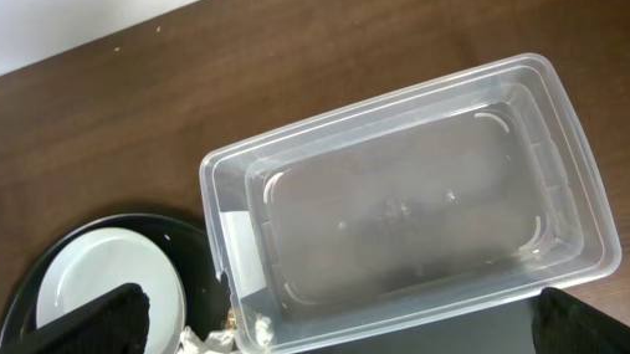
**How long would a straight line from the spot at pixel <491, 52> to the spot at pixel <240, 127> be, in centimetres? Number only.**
29.7

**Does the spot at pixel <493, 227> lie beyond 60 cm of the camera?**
Nope.

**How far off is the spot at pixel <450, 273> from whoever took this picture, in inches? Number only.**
16.2

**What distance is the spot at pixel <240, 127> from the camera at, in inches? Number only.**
19.0

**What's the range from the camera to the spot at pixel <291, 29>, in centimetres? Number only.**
47.9

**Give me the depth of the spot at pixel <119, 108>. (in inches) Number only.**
20.5

